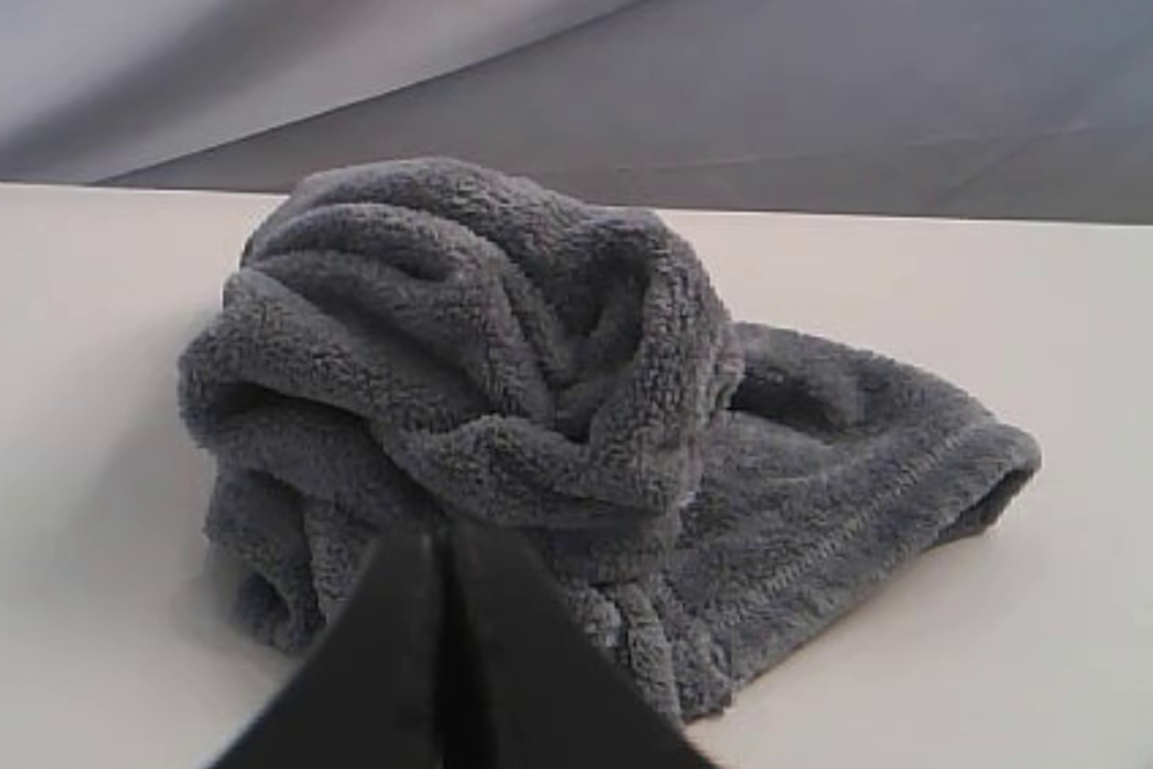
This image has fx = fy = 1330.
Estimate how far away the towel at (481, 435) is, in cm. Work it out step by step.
True span ≈ 24.4 cm
Endpoints: (183, 356), (922, 553)
Apparent span = √((922 - 183)² + (553 - 356)²) = 765 px
Distance = focal length × true span / apparent span = 1330 × 24.4 / 765 = 42.4 cm
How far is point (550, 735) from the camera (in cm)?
8.1
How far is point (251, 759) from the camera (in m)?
0.080
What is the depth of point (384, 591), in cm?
10.4
